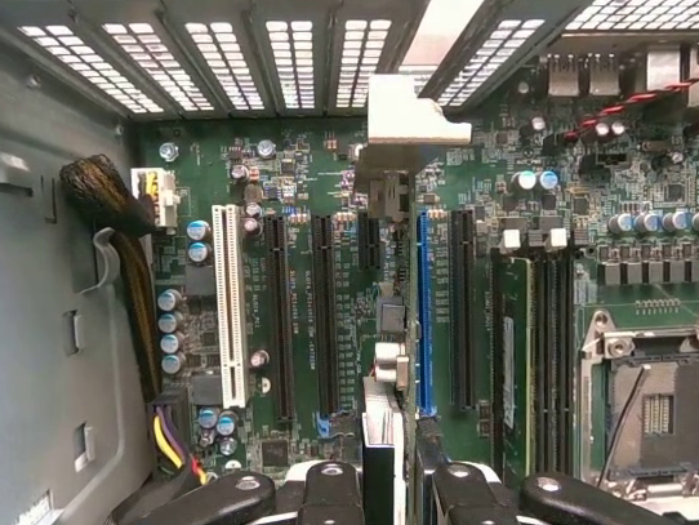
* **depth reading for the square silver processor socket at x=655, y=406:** 235 millimetres
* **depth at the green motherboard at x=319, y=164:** 225 millimetres
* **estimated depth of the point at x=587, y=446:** 234 millimetres
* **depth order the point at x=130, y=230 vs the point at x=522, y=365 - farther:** the point at x=522, y=365
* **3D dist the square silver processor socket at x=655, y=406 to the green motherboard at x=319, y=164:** 195 millimetres
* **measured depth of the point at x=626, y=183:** 233 millimetres
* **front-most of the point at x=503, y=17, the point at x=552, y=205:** the point at x=503, y=17
